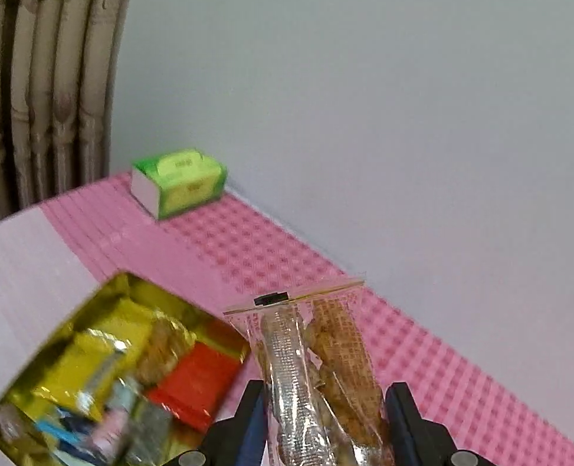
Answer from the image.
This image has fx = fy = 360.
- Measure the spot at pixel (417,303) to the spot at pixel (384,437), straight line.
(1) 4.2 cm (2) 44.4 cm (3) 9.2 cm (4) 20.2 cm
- 2
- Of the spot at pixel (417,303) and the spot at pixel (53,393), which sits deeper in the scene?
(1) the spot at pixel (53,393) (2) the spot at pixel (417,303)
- 2
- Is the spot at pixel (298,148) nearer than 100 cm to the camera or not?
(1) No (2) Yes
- 2
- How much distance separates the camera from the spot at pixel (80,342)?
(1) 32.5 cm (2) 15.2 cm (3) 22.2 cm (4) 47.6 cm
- 1
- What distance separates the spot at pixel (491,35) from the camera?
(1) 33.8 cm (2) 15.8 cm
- 1
